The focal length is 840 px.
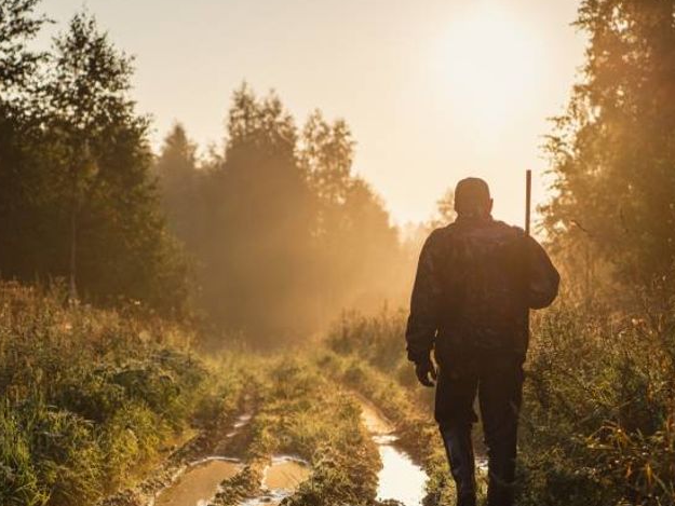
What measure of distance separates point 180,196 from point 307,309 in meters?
22.6

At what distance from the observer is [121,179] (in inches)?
1305

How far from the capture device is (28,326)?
11.5m

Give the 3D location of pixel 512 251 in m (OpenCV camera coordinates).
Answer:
(1.30, -0.01, 6.22)

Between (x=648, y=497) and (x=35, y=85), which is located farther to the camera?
(x=35, y=85)

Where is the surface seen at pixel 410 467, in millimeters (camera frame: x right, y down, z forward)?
(883, 2581, 10098)

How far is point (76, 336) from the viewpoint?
12.6 meters

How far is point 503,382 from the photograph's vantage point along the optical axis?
613cm

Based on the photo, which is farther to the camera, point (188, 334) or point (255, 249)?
point (255, 249)

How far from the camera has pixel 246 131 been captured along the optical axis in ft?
213

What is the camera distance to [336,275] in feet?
217

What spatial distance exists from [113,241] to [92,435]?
82.7 ft

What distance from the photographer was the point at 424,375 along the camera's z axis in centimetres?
608

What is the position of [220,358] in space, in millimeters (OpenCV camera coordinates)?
(-3148, 2862, 22879)

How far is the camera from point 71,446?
844 centimetres

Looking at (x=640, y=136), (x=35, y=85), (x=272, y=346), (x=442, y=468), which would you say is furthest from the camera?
(x=272, y=346)

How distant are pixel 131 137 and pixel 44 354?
23198mm

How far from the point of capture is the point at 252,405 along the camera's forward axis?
51.6ft

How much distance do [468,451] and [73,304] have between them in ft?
36.2

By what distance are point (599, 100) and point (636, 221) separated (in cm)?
367

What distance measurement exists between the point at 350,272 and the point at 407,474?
5870 cm

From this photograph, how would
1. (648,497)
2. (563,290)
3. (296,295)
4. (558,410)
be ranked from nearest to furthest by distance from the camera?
(648,497) → (558,410) → (563,290) → (296,295)

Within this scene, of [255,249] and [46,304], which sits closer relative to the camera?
[46,304]
